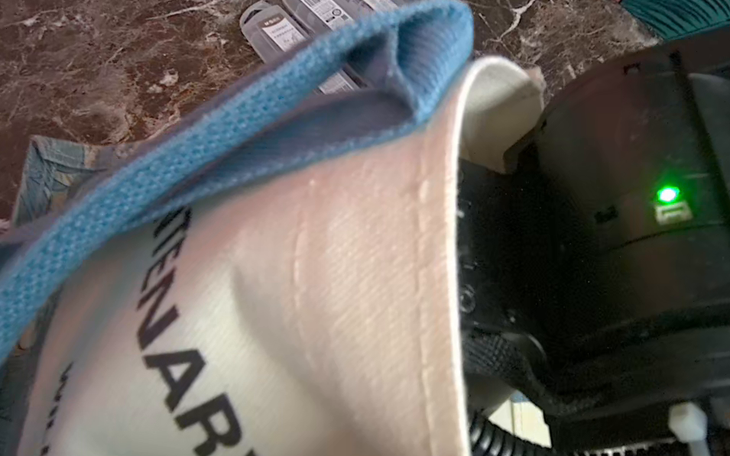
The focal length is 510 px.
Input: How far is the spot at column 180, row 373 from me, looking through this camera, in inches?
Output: about 4.2 inches
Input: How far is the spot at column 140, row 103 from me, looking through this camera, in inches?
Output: about 17.0 inches
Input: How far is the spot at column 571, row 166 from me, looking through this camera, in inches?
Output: about 4.3 inches
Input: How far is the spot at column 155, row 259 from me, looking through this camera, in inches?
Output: about 4.6 inches
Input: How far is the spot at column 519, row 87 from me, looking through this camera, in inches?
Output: about 4.7 inches
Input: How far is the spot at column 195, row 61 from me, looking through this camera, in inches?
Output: about 18.1 inches
